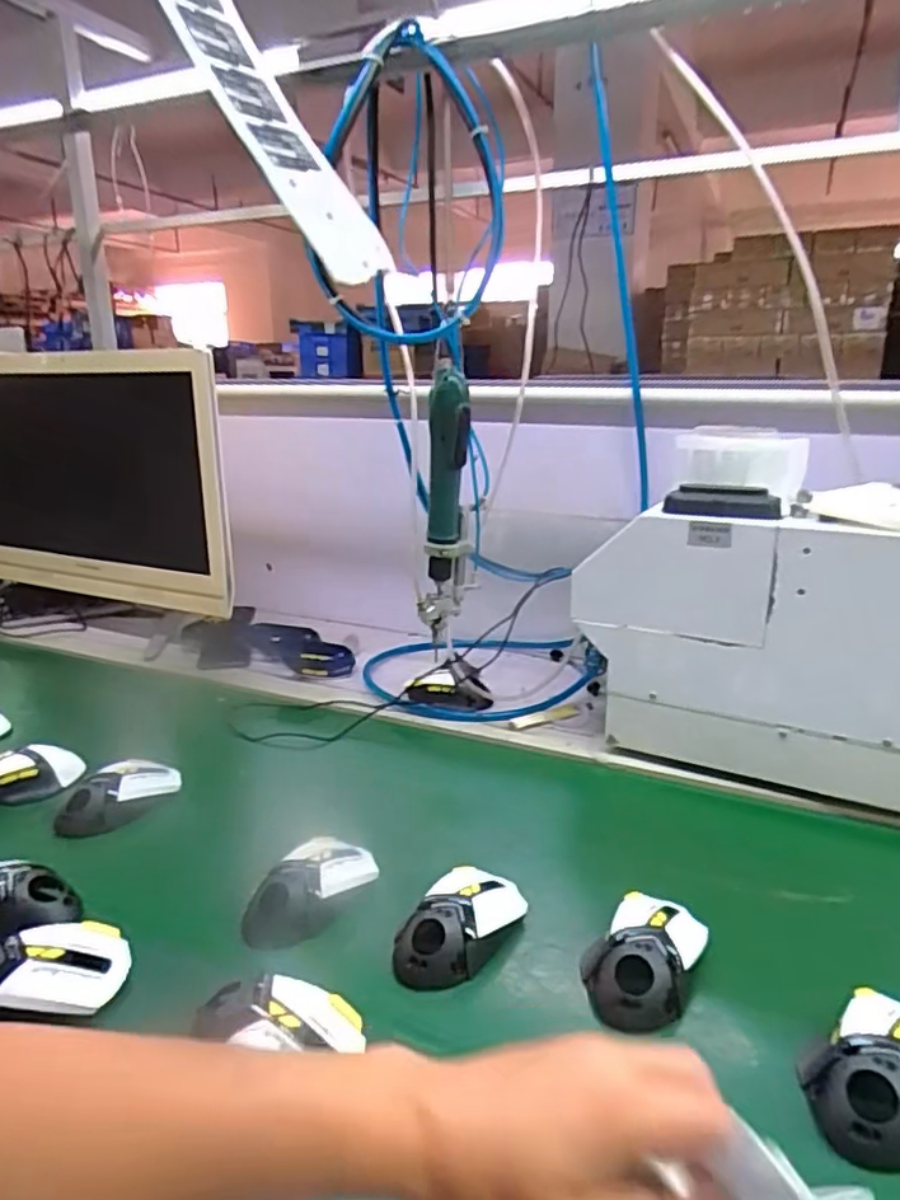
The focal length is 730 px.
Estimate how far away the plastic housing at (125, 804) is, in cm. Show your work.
Edges: (56, 835), (171, 767)
True size parallel to the image plane ≈ 13.2 cm
Apparent size = sqrt((171 - 56)^2 + (835 - 767)^2) = 134 px
Depth = focal length * true size / apparent size = 730 * 13.2 / 134 = 71.9 cm
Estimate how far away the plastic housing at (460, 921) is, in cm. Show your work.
Edges: (500, 876), (404, 987)
True size parallel to the image plane ≈ 11.2 cm
Apparent size = sqrt((500 - 404)^2 + (987 - 876)^2) = 147 px
Depth = focal length * true size / apparent size = 730 * 11.2 / 147 = 55.6 cm
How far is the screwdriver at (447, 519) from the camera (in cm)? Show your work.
Edges: (451, 361), (438, 648)
True size parallel to the image plane ≈ 31.1 cm
Apparent size = sqrt((451 - 438)^2 + (648 - 361)^2) = 287 px
Depth = focal length * true size / apparent size = 730 * 31.1 / 287 = 79.1 cm
